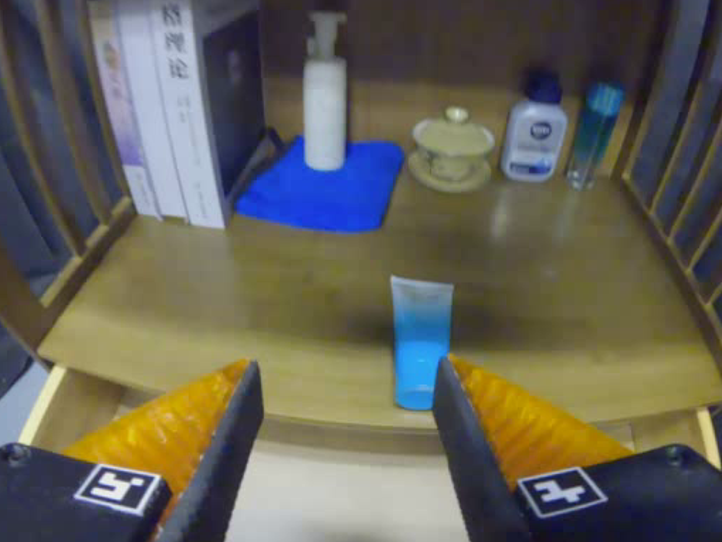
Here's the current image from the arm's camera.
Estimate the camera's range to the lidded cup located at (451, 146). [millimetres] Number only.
424
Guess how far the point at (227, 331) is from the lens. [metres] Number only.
0.333
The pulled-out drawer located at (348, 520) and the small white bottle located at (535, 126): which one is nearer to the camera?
pulled-out drawer
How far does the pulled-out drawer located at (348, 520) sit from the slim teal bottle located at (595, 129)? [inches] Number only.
19.0
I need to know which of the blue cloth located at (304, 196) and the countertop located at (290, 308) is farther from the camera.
blue cloth
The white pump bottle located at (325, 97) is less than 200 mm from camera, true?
No
